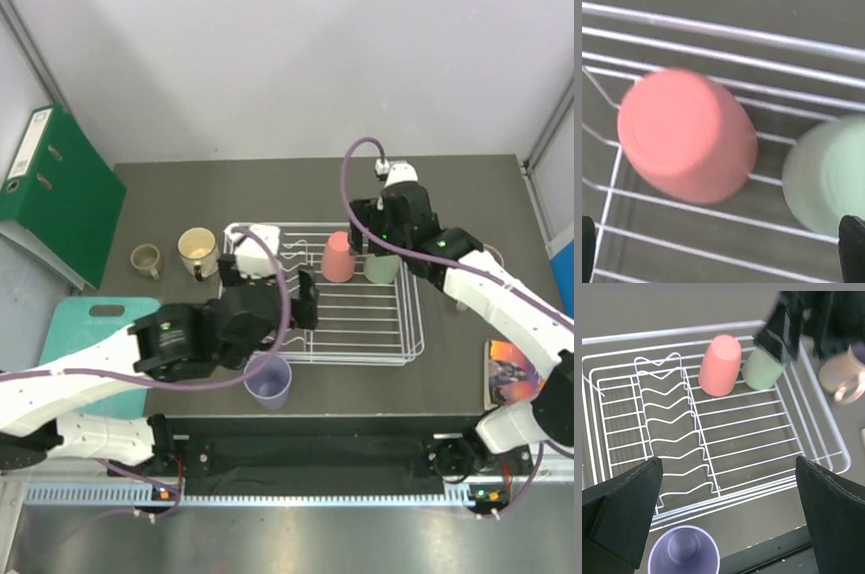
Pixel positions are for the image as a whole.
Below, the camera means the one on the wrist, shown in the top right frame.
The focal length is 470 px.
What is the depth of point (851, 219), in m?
0.141
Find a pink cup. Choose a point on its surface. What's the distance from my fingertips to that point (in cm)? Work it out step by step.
Where the fingertips would meet: at (715, 226), depth ≈ 14.9 cm
Pink cup: at (686, 136), depth ≈ 22.4 cm
Forward = object depth - fingertip depth = 22.4 - 14.9 = 7.5 cm
Right of the fingertips ≈ -1.6 cm
Down from the fingertips ≈ -3.2 cm
Distance = sqrt(forward^2 + right^2 + down^2) = sqrt(7.5^2 + (-1.6)^2 + (-3.2)^2) = 8.3 cm
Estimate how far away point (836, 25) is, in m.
0.345
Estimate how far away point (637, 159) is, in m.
0.228
